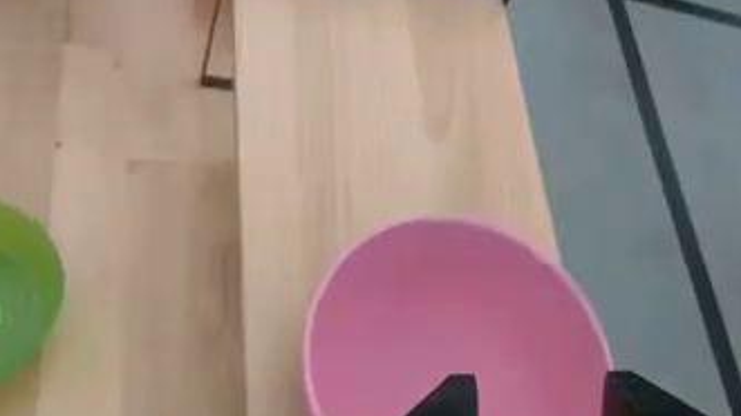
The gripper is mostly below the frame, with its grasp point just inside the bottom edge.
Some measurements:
From the fingertips, the distance to the round pink plastic bowl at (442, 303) comes to 0.265 meters.
